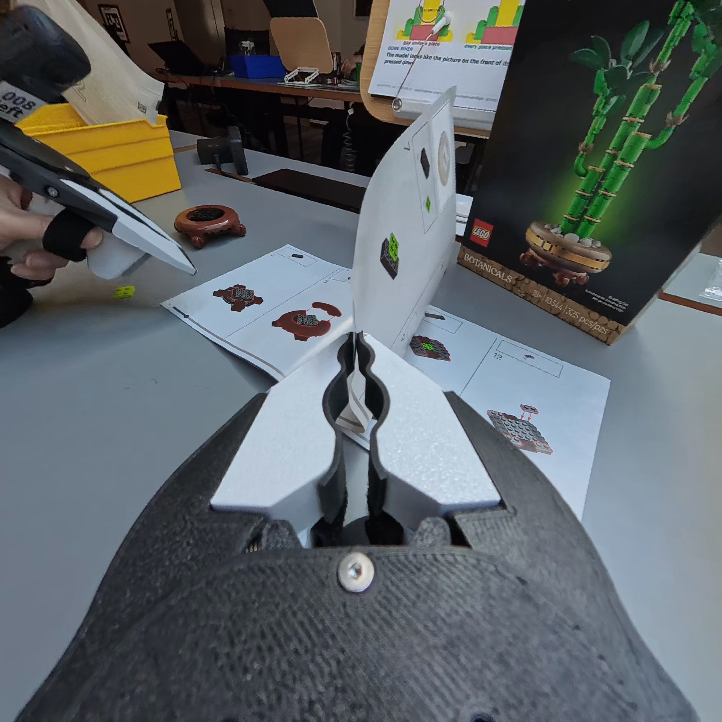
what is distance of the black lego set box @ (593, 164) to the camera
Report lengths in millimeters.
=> 238 mm
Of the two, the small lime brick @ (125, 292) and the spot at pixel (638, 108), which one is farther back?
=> the small lime brick @ (125, 292)
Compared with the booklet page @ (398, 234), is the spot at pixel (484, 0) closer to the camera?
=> no
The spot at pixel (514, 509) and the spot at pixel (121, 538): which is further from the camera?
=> the spot at pixel (121, 538)
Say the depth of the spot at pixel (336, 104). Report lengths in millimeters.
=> 1982 mm
